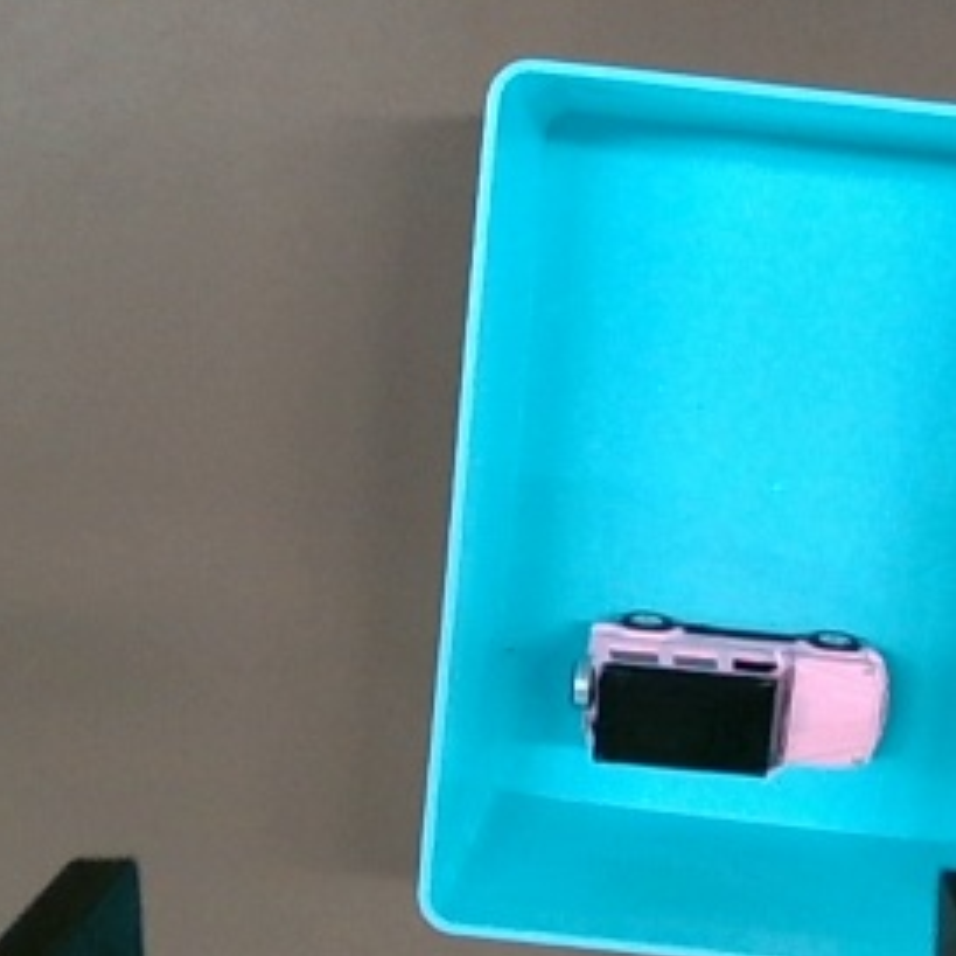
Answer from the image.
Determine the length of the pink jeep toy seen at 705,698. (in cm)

12.8 centimetres

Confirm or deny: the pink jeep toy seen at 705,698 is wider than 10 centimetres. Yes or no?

no

